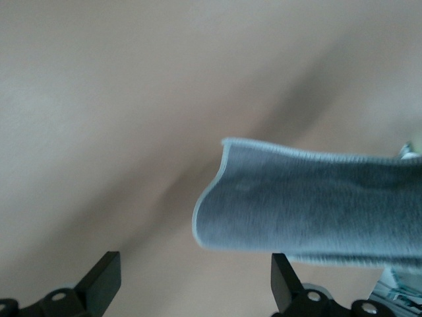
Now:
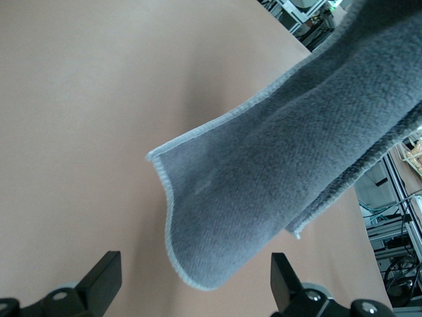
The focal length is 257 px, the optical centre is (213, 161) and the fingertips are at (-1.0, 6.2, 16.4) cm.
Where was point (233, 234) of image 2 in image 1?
[238, 231]
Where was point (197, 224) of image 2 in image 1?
[222, 207]
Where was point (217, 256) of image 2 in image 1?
[220, 235]
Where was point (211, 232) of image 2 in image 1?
[227, 219]
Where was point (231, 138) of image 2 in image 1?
[286, 169]
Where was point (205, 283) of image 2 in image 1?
[203, 241]
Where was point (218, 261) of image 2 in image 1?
[219, 237]
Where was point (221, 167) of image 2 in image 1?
[263, 185]
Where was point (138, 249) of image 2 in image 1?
[181, 177]
